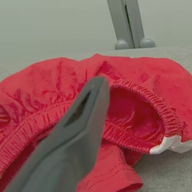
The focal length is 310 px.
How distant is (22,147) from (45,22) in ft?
2.088

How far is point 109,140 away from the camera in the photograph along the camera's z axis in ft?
0.816

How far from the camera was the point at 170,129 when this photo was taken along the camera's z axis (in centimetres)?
22.9

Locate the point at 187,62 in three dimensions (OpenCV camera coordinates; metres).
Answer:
(0.121, -0.044, 0.399)

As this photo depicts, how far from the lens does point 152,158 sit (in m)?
0.275

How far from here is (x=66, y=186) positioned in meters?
0.077

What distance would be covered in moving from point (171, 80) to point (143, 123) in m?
0.062

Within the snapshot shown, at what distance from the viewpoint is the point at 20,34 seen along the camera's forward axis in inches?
35.35

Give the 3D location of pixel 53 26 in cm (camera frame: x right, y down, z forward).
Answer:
(-11.3, -18.7, 85.2)

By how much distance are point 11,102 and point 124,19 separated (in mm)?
563

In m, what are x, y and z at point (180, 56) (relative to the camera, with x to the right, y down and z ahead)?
(0.116, -0.054, 0.417)

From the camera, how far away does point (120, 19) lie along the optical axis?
2.566 ft

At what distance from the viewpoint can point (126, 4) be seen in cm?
75.1

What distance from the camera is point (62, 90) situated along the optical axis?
0.880 ft

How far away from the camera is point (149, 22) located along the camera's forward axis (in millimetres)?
759

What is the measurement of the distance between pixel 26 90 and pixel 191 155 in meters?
0.150
